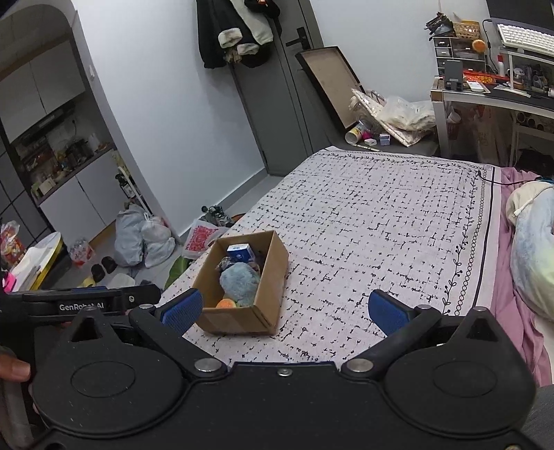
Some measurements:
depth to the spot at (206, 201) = 174.7 cm
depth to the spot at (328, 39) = 110.5 cm
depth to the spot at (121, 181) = 155.1 cm
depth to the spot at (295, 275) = 55.5 cm
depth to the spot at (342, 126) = 106.0 cm
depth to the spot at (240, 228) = 74.9 cm
